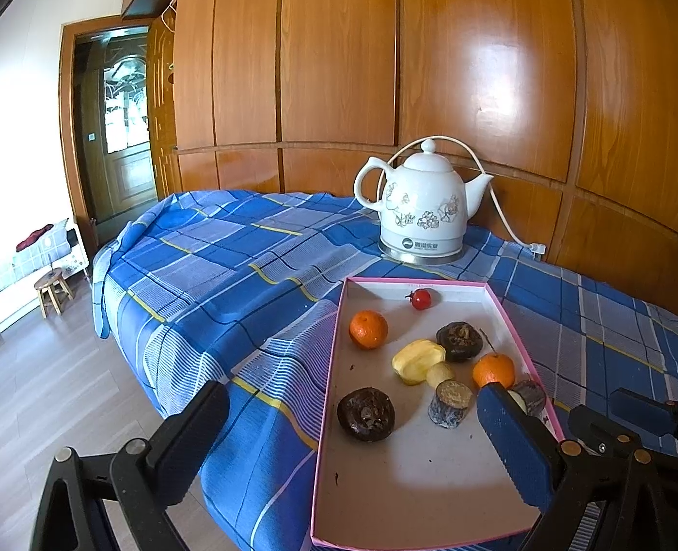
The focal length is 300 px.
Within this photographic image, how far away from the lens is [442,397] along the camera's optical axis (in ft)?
0.69

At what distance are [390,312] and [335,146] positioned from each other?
21.05 inches

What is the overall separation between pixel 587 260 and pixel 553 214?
0.12 m

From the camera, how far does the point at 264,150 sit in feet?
2.87

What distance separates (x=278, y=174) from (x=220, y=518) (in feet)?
2.91

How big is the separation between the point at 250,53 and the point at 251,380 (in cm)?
96.6

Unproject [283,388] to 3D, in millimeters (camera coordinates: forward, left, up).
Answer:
(234, 47, -94)

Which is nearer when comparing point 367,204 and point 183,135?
point 367,204

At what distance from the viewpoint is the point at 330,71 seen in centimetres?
62.8

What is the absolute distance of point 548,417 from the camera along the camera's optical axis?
7.11 inches

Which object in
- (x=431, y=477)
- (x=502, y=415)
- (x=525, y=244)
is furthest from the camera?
(x=525, y=244)

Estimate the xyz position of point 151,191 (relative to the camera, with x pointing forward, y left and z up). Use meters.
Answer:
(3.506, 2.648, 1.224)

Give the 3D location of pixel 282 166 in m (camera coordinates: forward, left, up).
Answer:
(0.862, 0.173, 0.333)

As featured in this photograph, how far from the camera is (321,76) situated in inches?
25.58

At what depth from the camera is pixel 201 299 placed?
0.37m

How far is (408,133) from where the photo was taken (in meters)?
0.60

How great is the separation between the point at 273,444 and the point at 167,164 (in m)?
2.50

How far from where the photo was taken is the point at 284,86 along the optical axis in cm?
72.3

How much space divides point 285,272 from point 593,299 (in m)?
0.53

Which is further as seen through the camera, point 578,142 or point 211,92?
point 211,92

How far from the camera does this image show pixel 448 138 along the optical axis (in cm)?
54.1

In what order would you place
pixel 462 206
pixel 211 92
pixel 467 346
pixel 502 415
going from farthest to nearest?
pixel 211 92 → pixel 462 206 → pixel 467 346 → pixel 502 415
